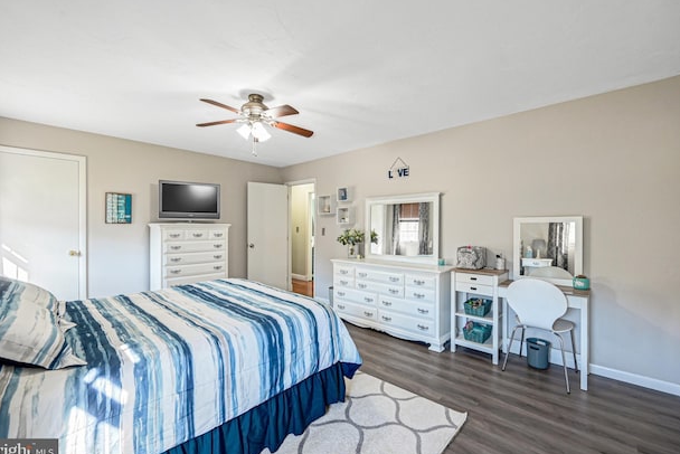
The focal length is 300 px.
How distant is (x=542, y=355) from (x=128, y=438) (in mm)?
3080

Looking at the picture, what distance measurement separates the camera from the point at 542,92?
255cm

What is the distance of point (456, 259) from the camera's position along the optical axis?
3.39 meters

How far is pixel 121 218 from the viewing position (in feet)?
12.6

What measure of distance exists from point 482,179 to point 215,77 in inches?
109

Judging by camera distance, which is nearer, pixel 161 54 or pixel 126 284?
pixel 161 54

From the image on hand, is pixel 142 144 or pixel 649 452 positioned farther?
pixel 142 144

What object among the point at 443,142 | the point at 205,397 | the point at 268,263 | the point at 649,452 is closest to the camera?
the point at 205,397

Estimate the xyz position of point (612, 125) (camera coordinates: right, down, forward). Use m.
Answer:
(2.32, -0.86, 2.56)

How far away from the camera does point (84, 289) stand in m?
3.57

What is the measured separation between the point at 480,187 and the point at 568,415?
2.11 metres

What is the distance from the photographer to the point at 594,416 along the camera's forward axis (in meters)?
2.07

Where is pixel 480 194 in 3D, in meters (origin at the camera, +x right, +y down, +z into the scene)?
(1.54, -0.36, 3.29)

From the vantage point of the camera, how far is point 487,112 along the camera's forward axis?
3006mm

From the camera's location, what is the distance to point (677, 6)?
61.7 inches

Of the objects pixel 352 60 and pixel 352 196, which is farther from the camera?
pixel 352 196

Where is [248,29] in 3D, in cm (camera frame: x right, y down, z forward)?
(-53, -115, 175)

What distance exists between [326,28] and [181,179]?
352 centimetres

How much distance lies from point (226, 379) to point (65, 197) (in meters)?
3.37

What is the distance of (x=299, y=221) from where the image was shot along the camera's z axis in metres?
6.96

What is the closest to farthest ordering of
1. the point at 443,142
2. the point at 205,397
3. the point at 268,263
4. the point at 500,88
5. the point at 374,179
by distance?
the point at 205,397
the point at 500,88
the point at 443,142
the point at 374,179
the point at 268,263

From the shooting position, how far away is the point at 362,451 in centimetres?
174

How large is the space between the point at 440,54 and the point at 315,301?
1.94m
